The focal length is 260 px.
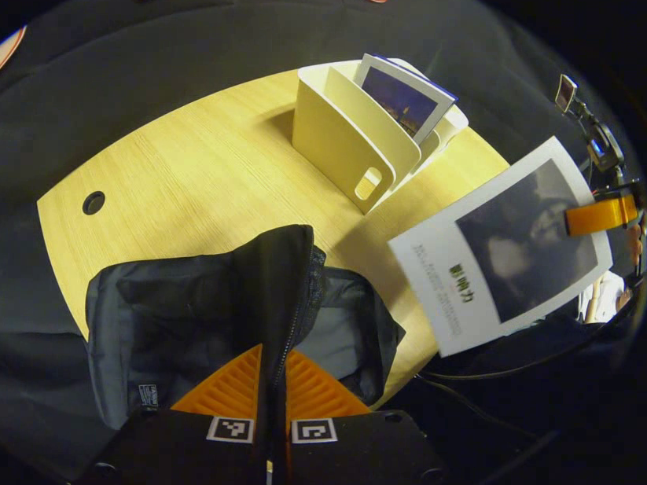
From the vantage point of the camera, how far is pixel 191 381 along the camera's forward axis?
25.1 centimetres

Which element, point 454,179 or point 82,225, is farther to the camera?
point 454,179

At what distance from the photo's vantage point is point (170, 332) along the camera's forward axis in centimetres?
26.6

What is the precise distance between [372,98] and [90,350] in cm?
60.7

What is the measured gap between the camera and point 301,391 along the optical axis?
0.297 feet

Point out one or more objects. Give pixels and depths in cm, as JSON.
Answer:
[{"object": "wooden table", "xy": [193, 168], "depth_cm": 42.1}, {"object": "schoolbag", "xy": [209, 317], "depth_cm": 29.7}]

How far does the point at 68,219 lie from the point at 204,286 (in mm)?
387

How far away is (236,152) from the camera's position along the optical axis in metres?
0.45

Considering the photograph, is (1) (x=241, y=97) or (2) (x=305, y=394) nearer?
(2) (x=305, y=394)

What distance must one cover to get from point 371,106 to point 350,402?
1.401ft

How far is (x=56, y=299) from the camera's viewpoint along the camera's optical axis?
286mm

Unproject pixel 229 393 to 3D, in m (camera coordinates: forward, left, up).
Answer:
(0.082, 0.035, -0.072)

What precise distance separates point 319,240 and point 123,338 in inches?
13.77

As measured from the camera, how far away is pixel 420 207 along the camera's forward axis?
1.659 ft

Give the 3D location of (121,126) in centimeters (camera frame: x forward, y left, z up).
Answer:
(38.0, 44.0, 32.1)

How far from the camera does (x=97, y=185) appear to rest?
36.4cm

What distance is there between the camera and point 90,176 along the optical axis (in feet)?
1.20

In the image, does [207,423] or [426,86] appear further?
[426,86]
